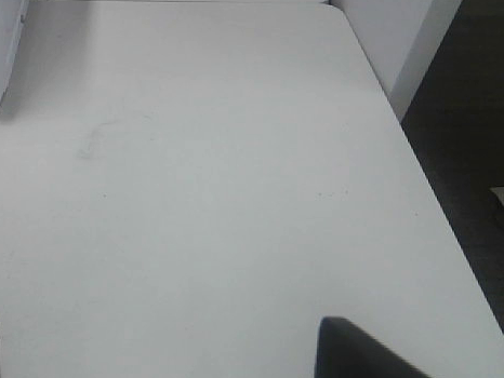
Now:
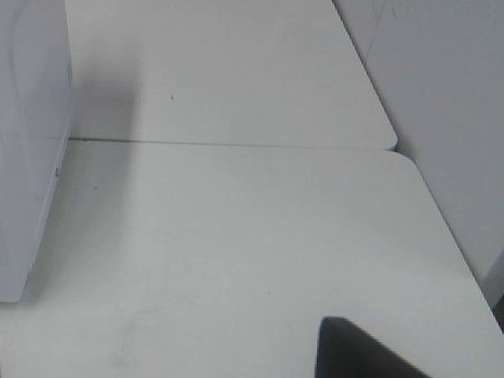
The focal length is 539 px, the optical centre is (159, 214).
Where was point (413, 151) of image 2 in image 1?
[343, 2]
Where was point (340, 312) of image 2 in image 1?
[270, 120]
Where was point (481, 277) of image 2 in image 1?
[390, 91]
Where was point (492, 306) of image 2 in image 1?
[400, 119]
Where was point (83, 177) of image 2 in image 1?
[47, 28]
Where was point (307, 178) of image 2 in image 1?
[249, 25]
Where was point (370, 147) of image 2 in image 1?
[305, 0]
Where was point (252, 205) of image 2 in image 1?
[199, 46]
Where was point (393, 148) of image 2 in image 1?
[326, 1]
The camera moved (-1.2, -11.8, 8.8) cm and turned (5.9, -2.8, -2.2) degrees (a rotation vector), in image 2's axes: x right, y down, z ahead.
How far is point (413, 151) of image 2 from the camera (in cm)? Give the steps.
In image 1: (343, 2)
Lens distortion: small
With the camera's turn undone = (343, 2) rotated by (-5.9, 2.8, 2.2) degrees = (373, 68)
Shift in y = 68 − 151 = -83 px
Pixels from centre = 68 − 214 = -146 px
Depth = (focal length × move down − pixels from centre × move ahead) ÷ shift = (539 × (-11.8) − (-146) × 8.8) ÷ (-83) = (-6360.2 − (-1284.8)) ÷ (-83) = -5075.4 ÷ (-83) = 61.1 cm
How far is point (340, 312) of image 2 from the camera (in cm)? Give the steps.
In image 1: (270, 120)
Lens distortion: small
With the camera's turn undone = (270, 120) rotated by (-5.9, 2.8, 2.2) degrees = (299, 180)
Shift in y = 180 − 312 = -132 px
Pixels from centre = 180 − 214 = -34 px
Depth = (focal length × move down − pixels from centre × move ahead) ÷ shift = (539 × (-11.8) − (-34) × 8.8) ÷ (-132) = (-6360.2 − (-299.2)) ÷ (-132) = -6061 ÷ (-132) = 45.9 cm
